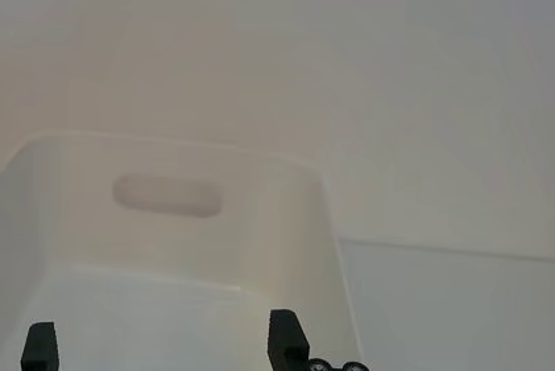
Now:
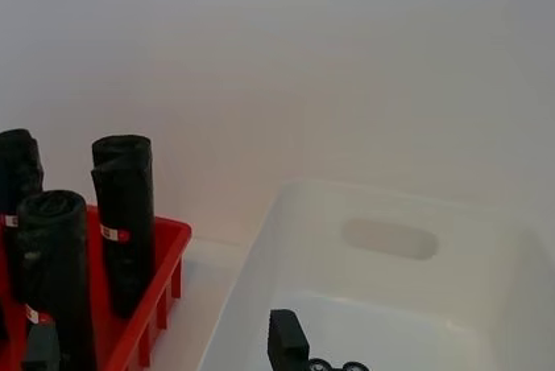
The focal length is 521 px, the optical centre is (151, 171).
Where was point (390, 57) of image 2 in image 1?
out of view
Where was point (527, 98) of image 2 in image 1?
[318, 13]
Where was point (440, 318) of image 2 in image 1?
[230, 284]
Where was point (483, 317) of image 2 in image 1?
[271, 280]
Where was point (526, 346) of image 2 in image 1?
[302, 325]
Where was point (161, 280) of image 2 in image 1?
out of view
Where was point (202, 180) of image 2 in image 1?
out of view
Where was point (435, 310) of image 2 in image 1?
[224, 275]
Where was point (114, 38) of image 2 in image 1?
out of view
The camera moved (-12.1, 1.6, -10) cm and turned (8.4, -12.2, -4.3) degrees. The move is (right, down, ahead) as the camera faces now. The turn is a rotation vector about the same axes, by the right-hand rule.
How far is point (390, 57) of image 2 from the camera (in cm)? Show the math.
Match in image 1: out of view, so can't triangulate
Depth by eye ≈ 45.3 cm
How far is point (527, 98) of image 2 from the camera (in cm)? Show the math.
Match in image 1: (318, 13)
Lens distortion: too large to triangulate
Depth by eye ≈ 42.9 cm
